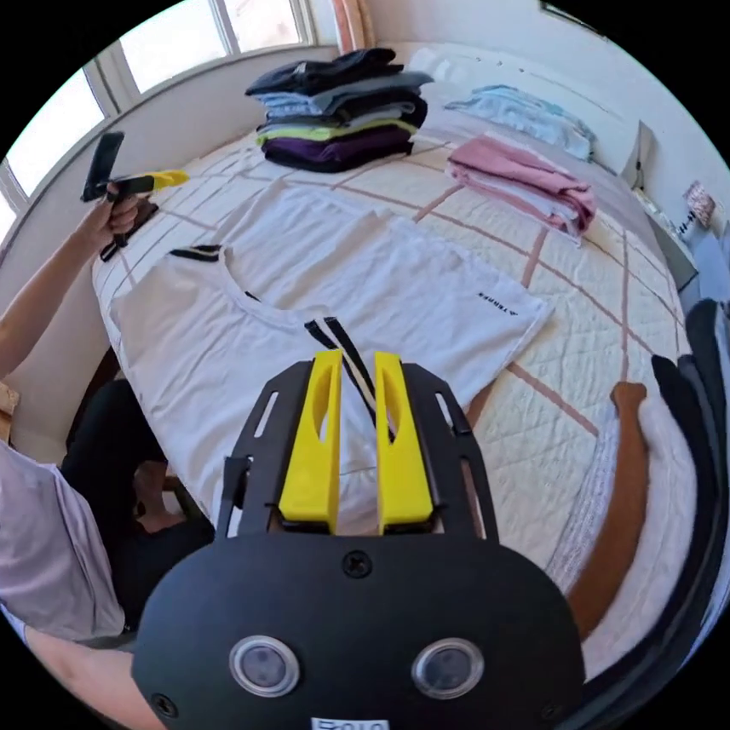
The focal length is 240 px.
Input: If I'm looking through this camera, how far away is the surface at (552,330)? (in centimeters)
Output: I'd estimate 25.5 cm.
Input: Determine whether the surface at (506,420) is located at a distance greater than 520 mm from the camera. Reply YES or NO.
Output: NO
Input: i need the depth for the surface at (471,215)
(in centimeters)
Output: Estimated at 35.5 cm.
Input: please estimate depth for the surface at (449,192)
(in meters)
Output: 0.391 m from the camera.
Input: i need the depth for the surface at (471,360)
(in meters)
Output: Close to 0.245 m.
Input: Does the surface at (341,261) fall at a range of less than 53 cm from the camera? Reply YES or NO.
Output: YES
